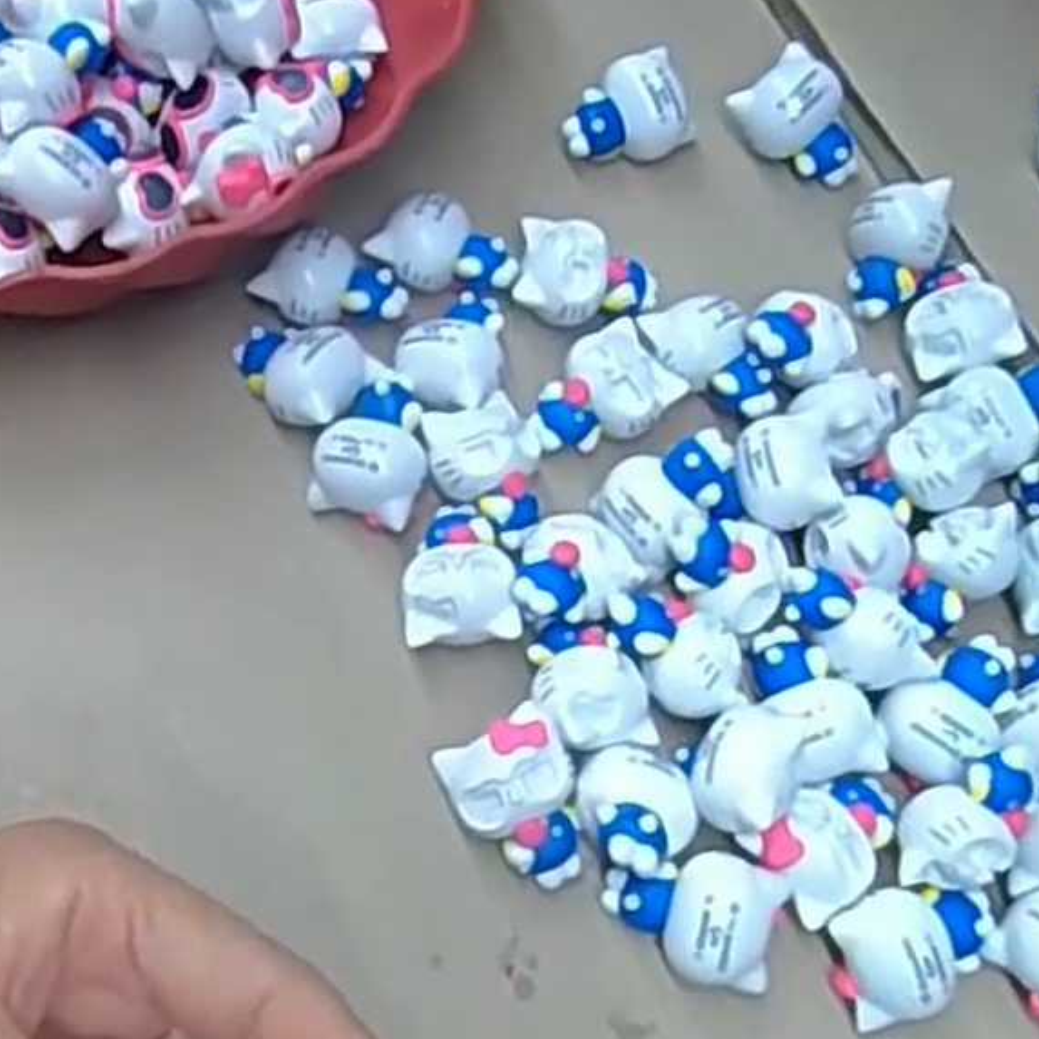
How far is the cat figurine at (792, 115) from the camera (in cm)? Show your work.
Opposite edges: (759, 75), (850, 180)
True size ≈ 3.5 cm
Apparent size = √((850 - 759)² + (180 - 75)²) = 139 px
Focal length ≈ 1450 px
Depth = focal length × true size / apparent size = 1450 × 3.5 / 139 = 36.5 cm
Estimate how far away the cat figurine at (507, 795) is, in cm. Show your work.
Opposite edges: (482, 732), (568, 883)
True size ≈ 3.6 cm
Apparent size = √((568 - 482)² + (883 - 732)²) = 174 px
Depth = focal length × true size / apparent size = 1450 × 3.6 / 174 = 30.0 cm
